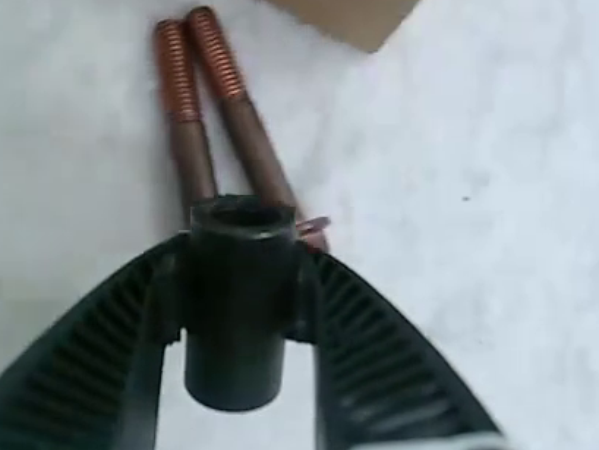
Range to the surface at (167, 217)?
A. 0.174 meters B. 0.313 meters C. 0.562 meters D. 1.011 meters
A
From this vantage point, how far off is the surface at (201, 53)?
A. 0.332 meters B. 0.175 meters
B
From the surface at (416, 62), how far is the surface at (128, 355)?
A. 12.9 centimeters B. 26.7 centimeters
A
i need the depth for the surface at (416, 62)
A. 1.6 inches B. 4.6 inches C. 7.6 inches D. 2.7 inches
C
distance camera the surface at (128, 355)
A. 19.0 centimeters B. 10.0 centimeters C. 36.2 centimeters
B
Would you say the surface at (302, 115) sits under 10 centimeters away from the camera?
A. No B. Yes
A
